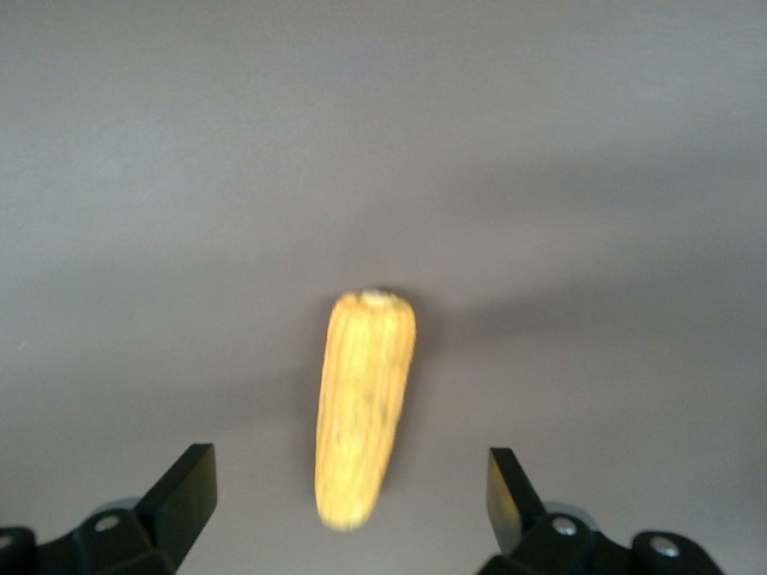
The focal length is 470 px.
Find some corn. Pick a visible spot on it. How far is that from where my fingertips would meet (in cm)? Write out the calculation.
Where the fingertips would meet: at (356, 458), depth ≈ 16.4 cm
Corn: at (372, 330), depth ≈ 25.5 cm
Ahead = object depth − fingertip depth = 25.5 − 16.4 = 9.1 cm
Right of the fingertips ≈ 0.3 cm
Down from the fingertips ≈ -3.7 cm
Straight-line distance = √(ahead² + right² + down²) = √(9.1² + 0.3² + (-3.7)²) = 9.8 cm
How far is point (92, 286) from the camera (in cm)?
30.0
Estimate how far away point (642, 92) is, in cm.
25.7
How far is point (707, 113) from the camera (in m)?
0.26
